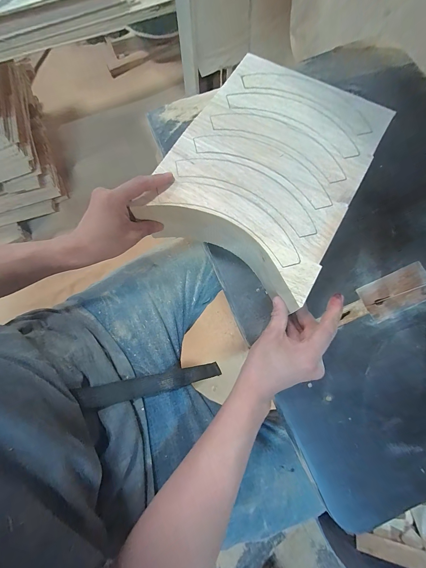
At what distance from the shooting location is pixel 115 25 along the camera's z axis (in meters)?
0.810

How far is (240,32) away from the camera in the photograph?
0.550 metres

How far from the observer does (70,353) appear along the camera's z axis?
317mm

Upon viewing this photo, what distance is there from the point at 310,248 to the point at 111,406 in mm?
297

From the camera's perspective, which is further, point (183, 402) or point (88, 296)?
point (88, 296)

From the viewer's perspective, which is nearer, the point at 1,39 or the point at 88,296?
the point at 88,296

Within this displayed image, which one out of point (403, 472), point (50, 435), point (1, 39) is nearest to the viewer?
point (50, 435)

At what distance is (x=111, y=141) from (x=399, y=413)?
5.860 ft

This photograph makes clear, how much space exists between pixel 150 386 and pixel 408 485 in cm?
34.2

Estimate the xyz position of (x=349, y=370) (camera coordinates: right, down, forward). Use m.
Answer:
(0.188, 0.119, 0.356)

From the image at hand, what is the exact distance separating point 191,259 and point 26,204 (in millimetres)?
1153

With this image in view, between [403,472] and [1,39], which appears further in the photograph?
[1,39]

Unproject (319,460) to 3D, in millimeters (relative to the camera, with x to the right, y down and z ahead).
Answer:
(136, 226, 331)

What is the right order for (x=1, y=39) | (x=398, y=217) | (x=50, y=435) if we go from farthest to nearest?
1. (x=1, y=39)
2. (x=398, y=217)
3. (x=50, y=435)

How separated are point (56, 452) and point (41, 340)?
16.0 cm

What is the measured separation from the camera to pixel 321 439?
1.107ft

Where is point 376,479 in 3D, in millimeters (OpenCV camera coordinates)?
(205, 245, 324)

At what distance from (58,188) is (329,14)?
142.4 cm

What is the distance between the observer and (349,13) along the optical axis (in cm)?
101.6

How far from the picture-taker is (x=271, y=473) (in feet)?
1.131

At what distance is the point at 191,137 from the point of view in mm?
360

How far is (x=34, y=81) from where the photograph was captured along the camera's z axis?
5.682ft

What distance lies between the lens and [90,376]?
0.310 meters
